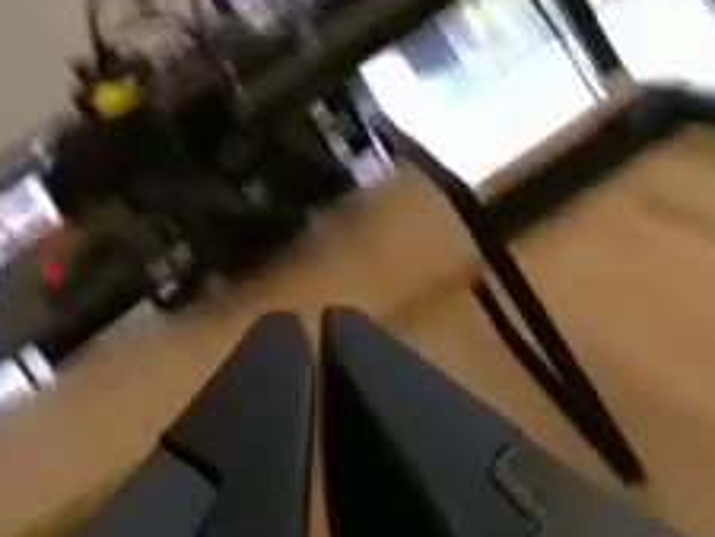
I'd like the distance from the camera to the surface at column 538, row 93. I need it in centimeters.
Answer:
317.7 cm
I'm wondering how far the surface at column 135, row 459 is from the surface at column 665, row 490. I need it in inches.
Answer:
9.8 in
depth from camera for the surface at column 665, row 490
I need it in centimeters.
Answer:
52.1 cm
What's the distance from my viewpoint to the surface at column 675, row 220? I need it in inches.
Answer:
28.5 in
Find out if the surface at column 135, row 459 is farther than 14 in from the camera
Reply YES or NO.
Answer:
YES
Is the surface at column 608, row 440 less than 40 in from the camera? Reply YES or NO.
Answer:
YES
